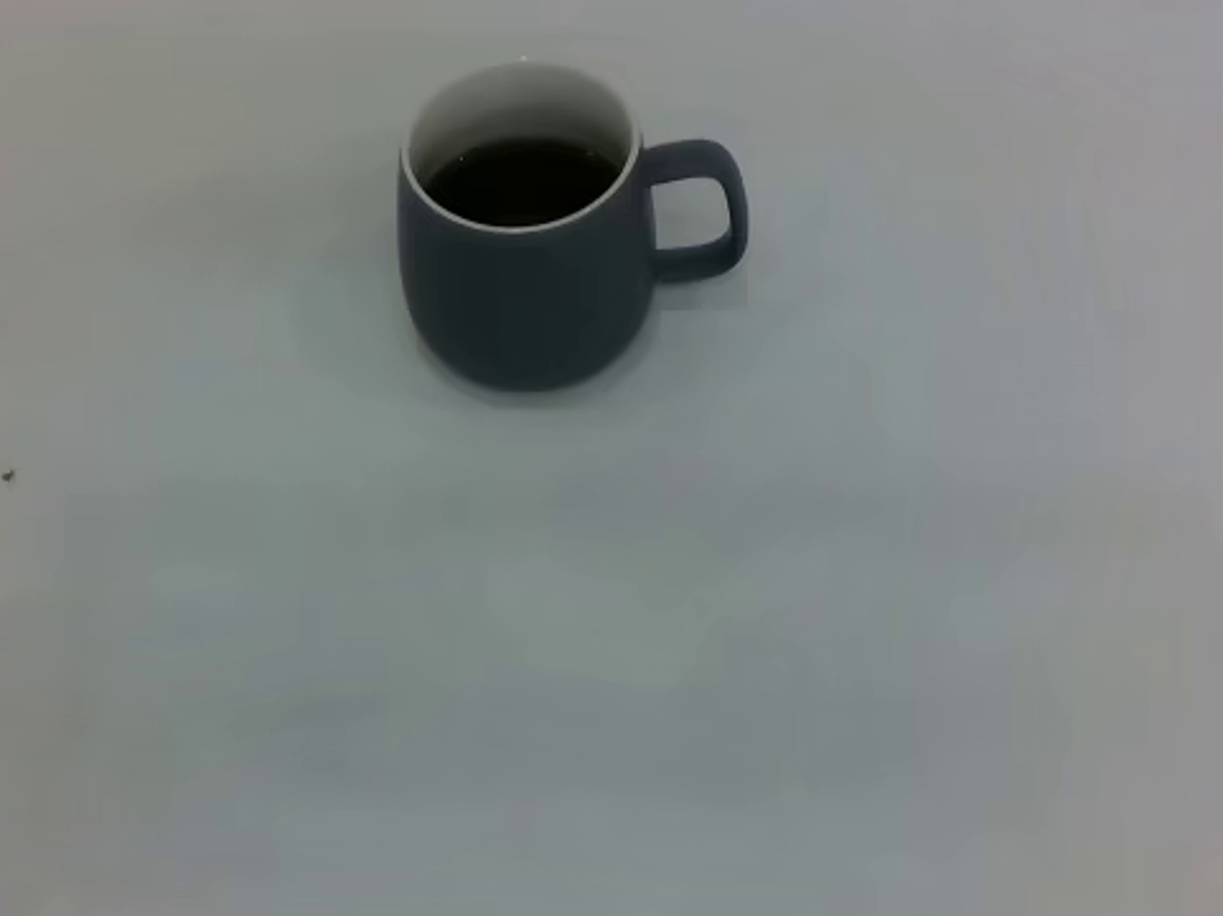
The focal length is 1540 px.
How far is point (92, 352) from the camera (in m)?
0.598
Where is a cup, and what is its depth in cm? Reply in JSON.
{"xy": [525, 278], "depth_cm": 52.6}
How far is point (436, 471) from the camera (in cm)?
56.5
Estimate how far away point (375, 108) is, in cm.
65.5
